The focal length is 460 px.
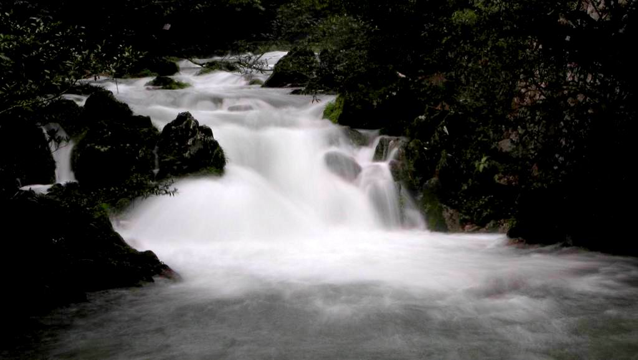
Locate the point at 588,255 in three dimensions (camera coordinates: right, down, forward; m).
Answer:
(3.78, 1.06, 6.42)

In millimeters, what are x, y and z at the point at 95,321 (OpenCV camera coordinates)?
(-1984, 1256, 4051)

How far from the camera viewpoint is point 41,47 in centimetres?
394

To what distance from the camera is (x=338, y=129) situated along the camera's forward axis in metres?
11.9

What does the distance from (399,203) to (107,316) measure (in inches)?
262

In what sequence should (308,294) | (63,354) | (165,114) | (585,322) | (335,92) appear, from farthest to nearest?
1. (335,92)
2. (165,114)
3. (308,294)
4. (585,322)
5. (63,354)

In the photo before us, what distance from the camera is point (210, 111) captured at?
13.4m

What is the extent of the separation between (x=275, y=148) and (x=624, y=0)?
7.36 meters

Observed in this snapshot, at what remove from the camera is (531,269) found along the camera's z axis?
5.86m

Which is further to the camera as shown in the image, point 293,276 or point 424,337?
point 293,276

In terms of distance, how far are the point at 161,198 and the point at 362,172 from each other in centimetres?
438

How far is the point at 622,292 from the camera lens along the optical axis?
4.86m

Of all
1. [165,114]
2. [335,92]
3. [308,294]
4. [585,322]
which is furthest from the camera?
[335,92]

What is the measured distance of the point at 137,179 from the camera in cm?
538

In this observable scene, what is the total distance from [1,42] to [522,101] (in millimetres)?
5441

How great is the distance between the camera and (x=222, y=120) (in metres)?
12.1

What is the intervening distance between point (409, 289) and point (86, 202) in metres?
3.58

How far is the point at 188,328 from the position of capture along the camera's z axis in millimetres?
3973

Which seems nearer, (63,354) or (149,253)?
(63,354)

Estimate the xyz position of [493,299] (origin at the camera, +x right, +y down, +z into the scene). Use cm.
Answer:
(178, 122, 468)

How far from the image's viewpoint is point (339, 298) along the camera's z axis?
4828mm

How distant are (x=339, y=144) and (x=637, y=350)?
8.57 m

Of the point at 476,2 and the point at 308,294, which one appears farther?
the point at 476,2
